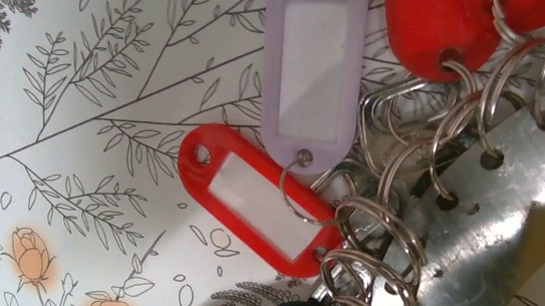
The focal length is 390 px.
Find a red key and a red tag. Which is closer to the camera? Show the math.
Red key: at (432, 29), depth ≈ 7.4 cm
Red tag: at (235, 187), depth ≈ 10.2 cm
Depths: 7.4 < 10.2
Closer to the camera: red key
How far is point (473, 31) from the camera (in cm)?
7.3
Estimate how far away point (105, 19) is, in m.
0.10
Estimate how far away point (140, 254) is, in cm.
11.7
